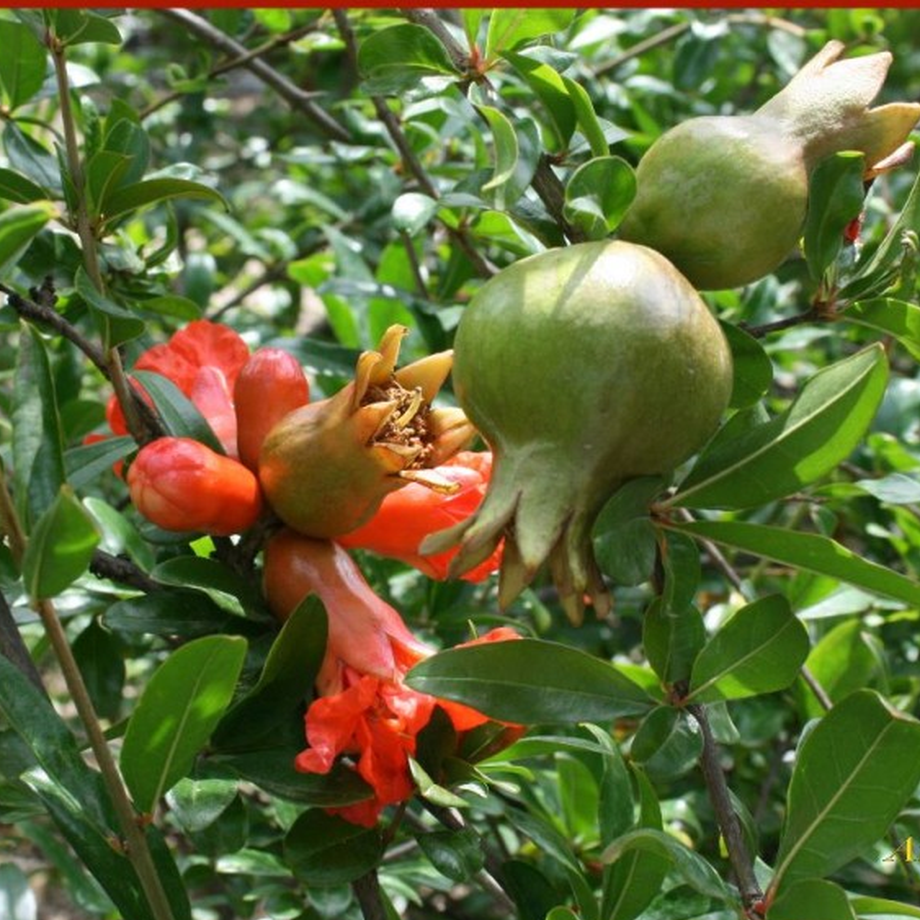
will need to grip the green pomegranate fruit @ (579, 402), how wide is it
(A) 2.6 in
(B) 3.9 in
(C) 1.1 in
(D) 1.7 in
(D)
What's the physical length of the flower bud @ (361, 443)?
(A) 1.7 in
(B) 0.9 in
(A)
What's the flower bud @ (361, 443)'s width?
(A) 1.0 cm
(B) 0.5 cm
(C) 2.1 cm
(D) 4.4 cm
(C)
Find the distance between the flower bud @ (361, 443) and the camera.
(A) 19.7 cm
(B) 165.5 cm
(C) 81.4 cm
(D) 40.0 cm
(D)
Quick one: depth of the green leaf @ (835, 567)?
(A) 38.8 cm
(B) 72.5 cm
(A)
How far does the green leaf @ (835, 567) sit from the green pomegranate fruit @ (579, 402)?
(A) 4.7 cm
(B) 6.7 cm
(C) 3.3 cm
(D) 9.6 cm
(B)
